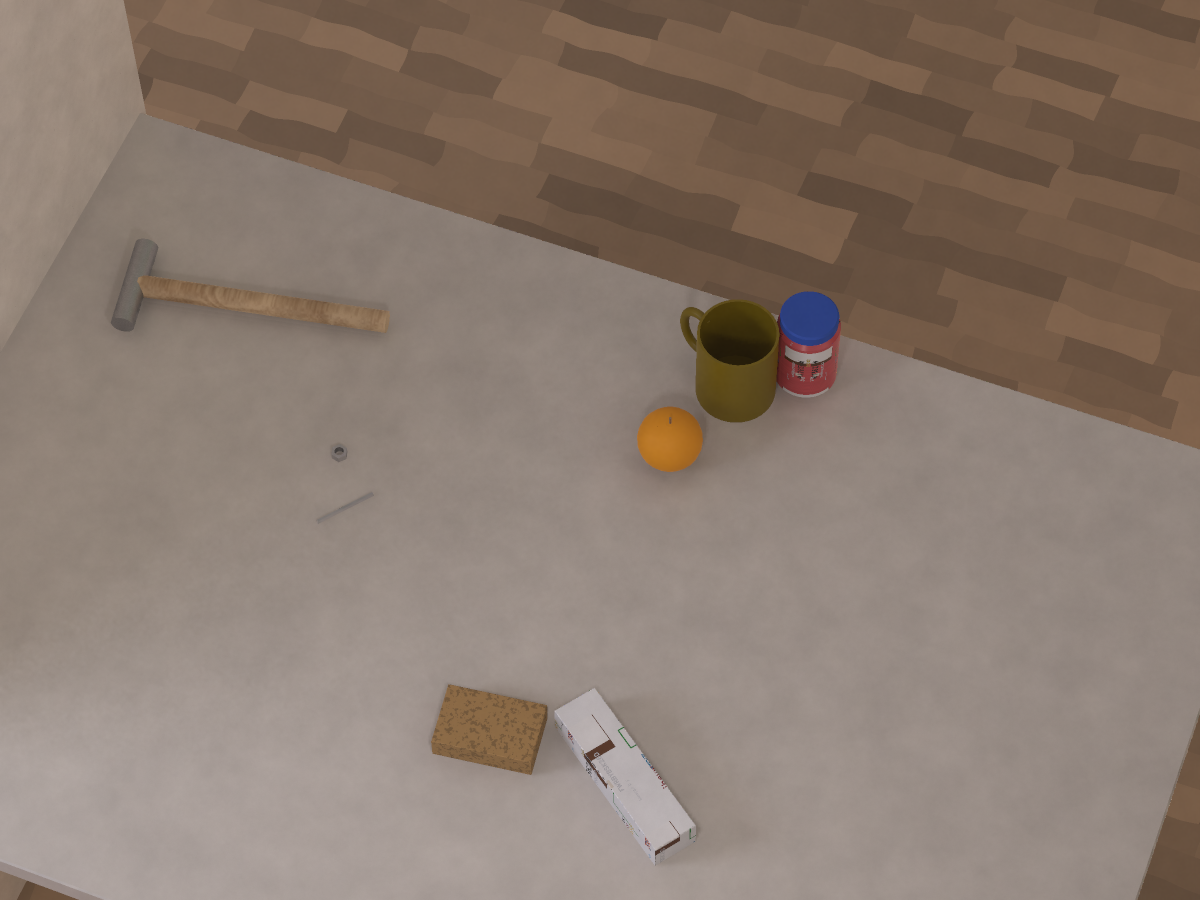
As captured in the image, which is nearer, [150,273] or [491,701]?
[491,701]

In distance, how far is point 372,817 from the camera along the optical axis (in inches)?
136.05

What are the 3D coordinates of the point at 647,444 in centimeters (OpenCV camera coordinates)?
(5.1, -0.6, 363.1)

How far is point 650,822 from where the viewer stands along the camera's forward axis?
340.8cm

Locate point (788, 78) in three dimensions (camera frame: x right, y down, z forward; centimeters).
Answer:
(28.6, -56.3, 510.8)

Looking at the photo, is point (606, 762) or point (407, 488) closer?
point (606, 762)

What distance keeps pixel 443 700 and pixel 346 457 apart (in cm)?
33.5

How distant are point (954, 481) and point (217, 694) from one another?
32.58 inches

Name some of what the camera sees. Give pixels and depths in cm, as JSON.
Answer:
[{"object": "box", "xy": [625, 776], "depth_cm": 343.6}, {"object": "jar", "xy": [808, 344], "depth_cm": 363.1}]

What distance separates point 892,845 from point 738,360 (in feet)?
1.99

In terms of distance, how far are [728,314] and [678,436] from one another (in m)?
0.15

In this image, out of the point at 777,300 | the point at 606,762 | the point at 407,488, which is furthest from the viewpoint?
the point at 777,300

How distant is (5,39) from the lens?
11.510 feet

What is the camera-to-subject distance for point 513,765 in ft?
11.38

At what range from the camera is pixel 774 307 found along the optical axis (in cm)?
488.6

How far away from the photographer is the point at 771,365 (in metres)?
3.64

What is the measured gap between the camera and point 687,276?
16.130 feet

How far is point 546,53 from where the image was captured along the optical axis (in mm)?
5137
